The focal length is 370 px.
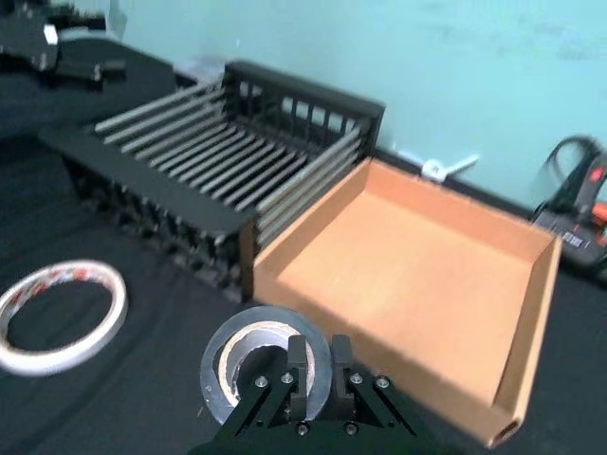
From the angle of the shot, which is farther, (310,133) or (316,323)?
(310,133)

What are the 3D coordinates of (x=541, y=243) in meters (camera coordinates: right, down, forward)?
(0.220, 0.009, 0.347)

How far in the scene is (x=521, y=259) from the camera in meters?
0.365

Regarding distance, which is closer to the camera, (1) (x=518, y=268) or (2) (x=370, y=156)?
(1) (x=518, y=268)

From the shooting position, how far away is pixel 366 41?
1.486ft

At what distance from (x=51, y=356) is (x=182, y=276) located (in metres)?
0.107

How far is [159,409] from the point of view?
23.7cm

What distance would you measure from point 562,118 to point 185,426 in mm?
427

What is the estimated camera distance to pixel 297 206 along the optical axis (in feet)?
1.083

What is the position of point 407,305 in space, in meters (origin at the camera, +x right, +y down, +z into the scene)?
(0.086, 0.061, 0.314)

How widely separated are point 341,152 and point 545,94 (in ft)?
0.686

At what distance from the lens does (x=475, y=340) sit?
29.3 cm

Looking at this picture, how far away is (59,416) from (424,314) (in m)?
0.268

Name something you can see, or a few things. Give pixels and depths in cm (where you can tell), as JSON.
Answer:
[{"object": "silver tape", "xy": [249, 364]}, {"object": "brown box", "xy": [416, 275], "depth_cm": 34.1}]

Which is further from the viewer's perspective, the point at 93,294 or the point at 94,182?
the point at 94,182

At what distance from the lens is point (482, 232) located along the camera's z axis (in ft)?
1.233

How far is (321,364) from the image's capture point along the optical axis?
0.174m

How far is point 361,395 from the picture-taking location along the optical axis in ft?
0.490
